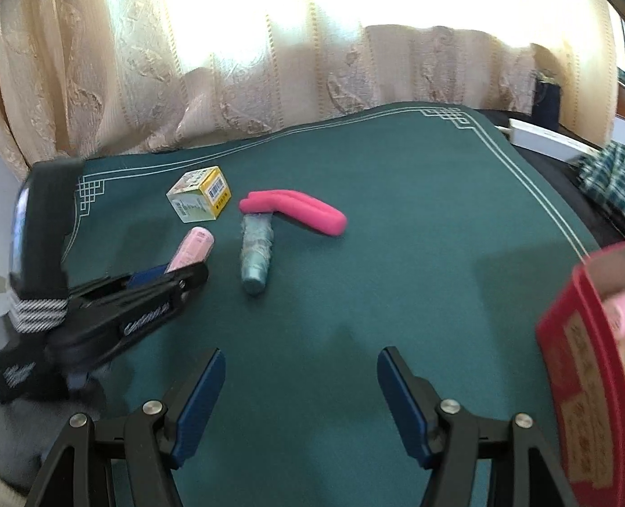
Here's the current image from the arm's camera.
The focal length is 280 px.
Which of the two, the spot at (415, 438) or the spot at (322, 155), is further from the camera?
the spot at (322, 155)

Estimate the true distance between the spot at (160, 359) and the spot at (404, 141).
~14 inches

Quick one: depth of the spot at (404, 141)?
~13 inches

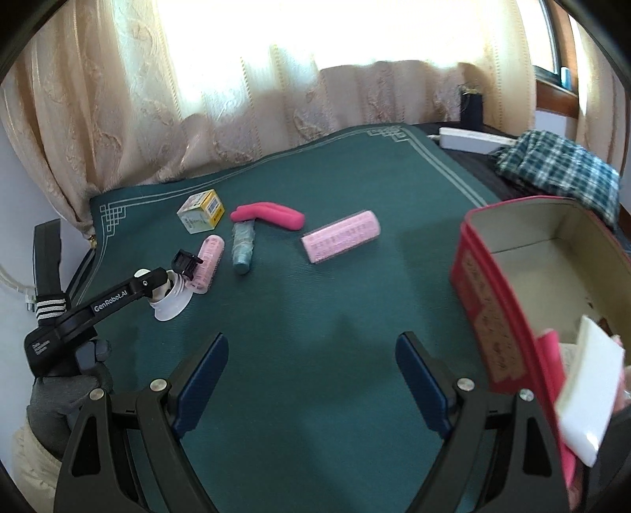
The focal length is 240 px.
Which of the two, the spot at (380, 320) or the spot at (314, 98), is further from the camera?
the spot at (314, 98)

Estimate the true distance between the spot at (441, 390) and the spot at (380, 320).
~4 inches

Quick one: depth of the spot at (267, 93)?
~14 inches

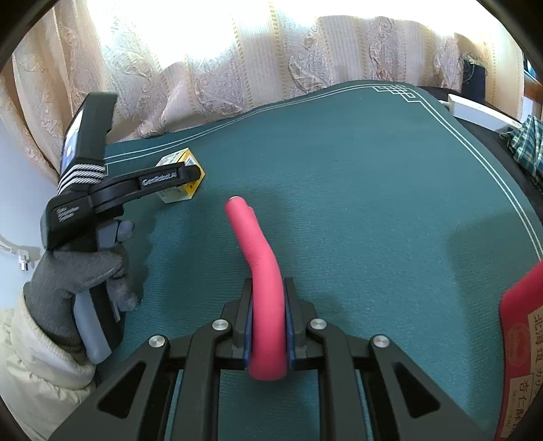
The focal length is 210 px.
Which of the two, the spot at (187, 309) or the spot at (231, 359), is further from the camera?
the spot at (187, 309)

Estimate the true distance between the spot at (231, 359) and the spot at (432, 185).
~8 inches

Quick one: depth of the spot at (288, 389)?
~4 inches

